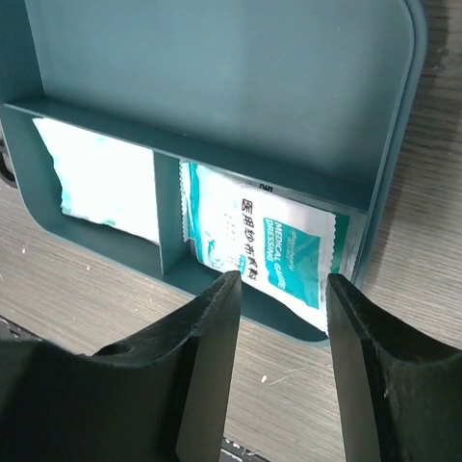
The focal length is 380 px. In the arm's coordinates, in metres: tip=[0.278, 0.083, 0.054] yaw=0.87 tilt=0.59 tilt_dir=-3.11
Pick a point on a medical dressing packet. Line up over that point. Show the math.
Medical dressing packet: at (265, 245)
Going straight down, the gripper lands at: (303, 257)
Gap right in the picture ~ -0.021 m
Gap up in the picture ~ 0.000 m
Picture right, in the arm's axes = (cos(yaw), sin(yaw)) = (cos(0.87), sin(0.87)) = (0.645, 0.764)
Picture up, in the arm's axes = (-sin(yaw), cos(yaw)) = (-0.764, 0.645)
Move = gap right * picture right + gap up * picture up = -0.021 * (0.645, 0.764) + 0.000 * (-0.764, 0.645) = (-0.014, -0.016) m
Goal = tip + move = (0.278, 0.083) + (-0.014, -0.016) = (0.264, 0.067) m
Distance to move = sqrt((-0.014)**2 + (-0.016)**2) = 0.021 m
Lined up to begin with (within 0.02 m)? 0.021 >= 0.02, so no
